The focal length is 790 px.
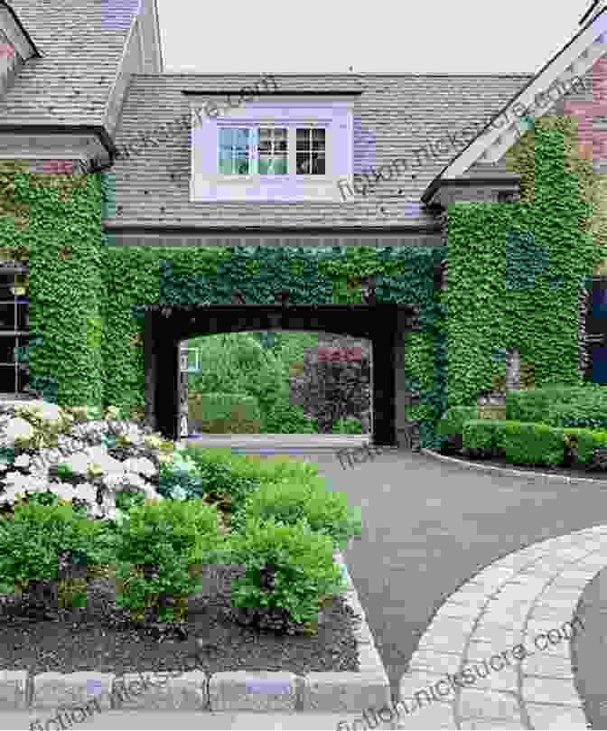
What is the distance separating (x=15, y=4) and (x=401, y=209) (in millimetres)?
11361

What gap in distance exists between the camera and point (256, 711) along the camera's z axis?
12.6 feet

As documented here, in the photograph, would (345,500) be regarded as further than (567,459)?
No

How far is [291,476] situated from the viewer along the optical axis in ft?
24.0

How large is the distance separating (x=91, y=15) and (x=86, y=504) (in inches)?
669

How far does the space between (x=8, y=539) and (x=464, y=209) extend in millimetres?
13268

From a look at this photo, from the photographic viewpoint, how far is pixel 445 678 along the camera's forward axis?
421cm

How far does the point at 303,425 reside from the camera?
98.4ft

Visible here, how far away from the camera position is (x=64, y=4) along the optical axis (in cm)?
2009

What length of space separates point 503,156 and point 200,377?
17572 millimetres

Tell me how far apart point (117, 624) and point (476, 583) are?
291 centimetres

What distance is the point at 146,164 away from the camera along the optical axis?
18172mm

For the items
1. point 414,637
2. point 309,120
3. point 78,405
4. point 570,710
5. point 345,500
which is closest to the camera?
point 570,710

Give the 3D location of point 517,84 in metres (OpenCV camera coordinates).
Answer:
(5.57, -7.33, 20.61)

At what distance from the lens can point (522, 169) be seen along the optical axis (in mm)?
16359

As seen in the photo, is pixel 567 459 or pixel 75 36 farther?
pixel 75 36

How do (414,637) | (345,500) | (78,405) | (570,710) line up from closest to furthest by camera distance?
(570,710)
(414,637)
(345,500)
(78,405)

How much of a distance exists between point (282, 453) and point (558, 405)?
623 cm

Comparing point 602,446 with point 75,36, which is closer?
point 602,446

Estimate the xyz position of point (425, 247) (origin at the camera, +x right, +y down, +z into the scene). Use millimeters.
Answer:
(2624, -2537, 16938)

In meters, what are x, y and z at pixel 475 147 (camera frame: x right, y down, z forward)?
(3.50, -4.43, 16.06)

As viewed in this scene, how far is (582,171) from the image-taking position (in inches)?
647

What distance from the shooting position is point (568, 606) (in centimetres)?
556
